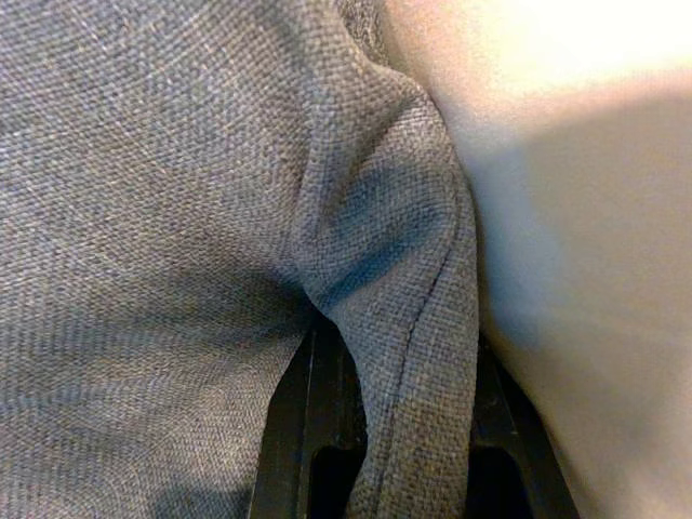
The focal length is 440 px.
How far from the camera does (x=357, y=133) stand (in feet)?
0.199

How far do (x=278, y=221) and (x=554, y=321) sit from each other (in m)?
0.044

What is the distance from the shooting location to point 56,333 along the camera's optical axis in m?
0.066

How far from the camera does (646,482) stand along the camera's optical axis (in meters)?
0.064

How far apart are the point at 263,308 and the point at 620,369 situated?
0.191 feet

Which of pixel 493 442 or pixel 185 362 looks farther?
pixel 185 362

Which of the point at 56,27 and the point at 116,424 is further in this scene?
the point at 116,424

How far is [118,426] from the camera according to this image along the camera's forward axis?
79 millimetres

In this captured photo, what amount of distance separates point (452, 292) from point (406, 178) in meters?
0.018

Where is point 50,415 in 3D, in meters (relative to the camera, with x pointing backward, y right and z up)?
(-0.073, -0.049, -0.027)

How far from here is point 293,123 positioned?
0.061 metres

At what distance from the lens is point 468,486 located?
62 millimetres

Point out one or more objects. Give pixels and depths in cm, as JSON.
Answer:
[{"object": "grey fabric", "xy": [216, 216], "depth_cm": 6.6}]

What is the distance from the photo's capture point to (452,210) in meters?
0.064

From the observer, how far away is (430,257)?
0.207 ft

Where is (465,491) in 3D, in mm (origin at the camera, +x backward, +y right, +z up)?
(-59, 16, -32)

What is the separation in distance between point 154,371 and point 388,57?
0.068 meters

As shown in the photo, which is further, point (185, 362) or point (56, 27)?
point (185, 362)
